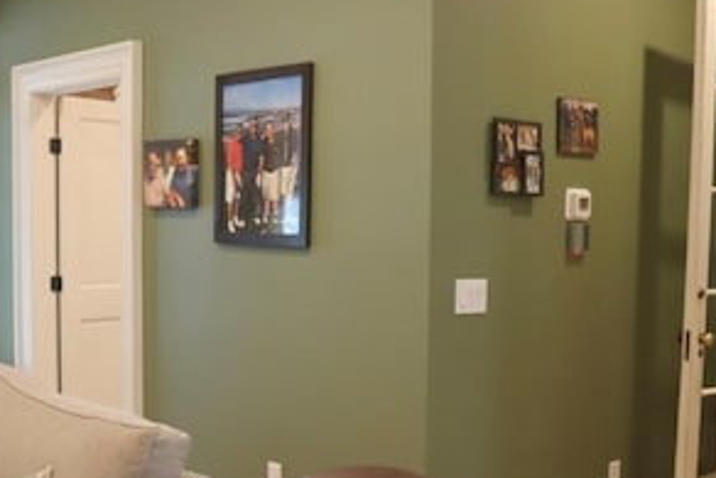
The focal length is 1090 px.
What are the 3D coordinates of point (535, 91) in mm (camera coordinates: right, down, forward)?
(640, -525, 3970)

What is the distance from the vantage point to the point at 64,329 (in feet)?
18.8

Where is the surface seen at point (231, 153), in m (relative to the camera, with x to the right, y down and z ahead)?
(-0.50, -0.33, 4.33)

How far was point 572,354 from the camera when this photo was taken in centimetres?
414

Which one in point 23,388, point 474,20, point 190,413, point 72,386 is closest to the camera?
point 23,388

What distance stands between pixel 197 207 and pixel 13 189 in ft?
5.53

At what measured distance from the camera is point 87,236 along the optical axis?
582cm

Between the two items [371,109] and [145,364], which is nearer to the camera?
[371,109]

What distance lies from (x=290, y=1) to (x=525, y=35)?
2.88 ft

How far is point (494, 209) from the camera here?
382cm

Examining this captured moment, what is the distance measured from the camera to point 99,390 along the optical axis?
584 cm

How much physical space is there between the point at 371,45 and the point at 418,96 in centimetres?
30

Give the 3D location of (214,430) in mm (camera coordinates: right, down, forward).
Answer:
(-590, 787, 4408)

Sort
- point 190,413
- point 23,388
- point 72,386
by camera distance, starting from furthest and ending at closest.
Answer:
1. point 72,386
2. point 190,413
3. point 23,388

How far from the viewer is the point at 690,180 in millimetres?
4517

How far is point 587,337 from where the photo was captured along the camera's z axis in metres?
4.20

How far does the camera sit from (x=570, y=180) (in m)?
4.10

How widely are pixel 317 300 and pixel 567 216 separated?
989 millimetres

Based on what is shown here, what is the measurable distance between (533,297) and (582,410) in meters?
0.56

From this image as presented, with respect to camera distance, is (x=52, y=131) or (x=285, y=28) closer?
(x=285, y=28)

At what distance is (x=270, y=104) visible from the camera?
13.6ft

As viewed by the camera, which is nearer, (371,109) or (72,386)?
(371,109)

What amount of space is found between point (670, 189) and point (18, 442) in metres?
3.03
